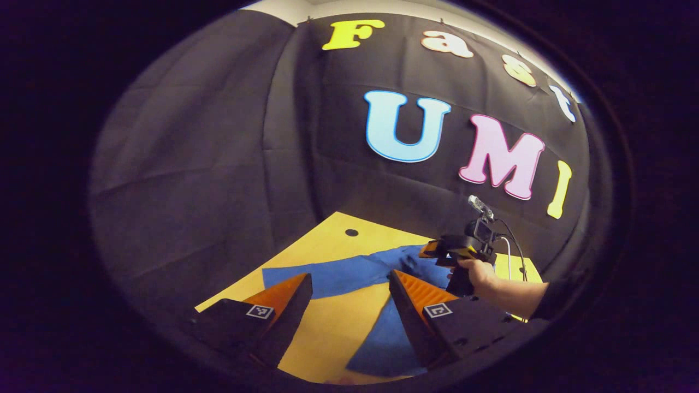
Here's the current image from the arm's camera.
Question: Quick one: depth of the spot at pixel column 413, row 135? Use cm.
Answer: 54.9 cm.

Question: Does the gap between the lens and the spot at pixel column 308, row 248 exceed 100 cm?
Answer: No.

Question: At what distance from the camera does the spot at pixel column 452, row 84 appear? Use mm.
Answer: 424 mm.

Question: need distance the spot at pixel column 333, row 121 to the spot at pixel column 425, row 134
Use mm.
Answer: 350 mm.

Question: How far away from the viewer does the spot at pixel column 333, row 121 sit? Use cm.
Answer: 61.4 cm.

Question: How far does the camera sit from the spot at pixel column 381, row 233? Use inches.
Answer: 26.1 in.

